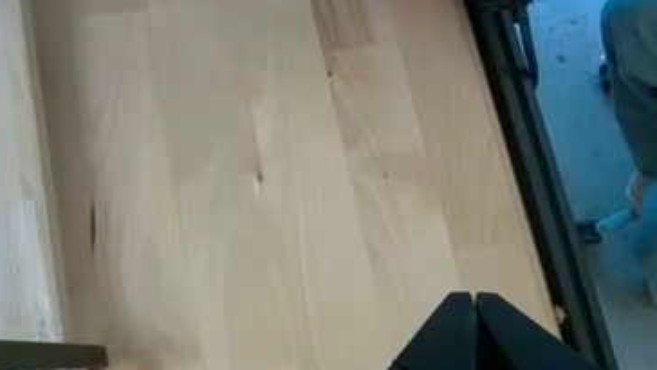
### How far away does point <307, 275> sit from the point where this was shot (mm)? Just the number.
318

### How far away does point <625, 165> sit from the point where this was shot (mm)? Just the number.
1199

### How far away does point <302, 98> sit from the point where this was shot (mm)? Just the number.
352

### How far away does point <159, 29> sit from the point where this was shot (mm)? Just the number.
362

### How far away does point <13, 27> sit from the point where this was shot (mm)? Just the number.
309

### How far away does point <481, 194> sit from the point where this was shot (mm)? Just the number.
338

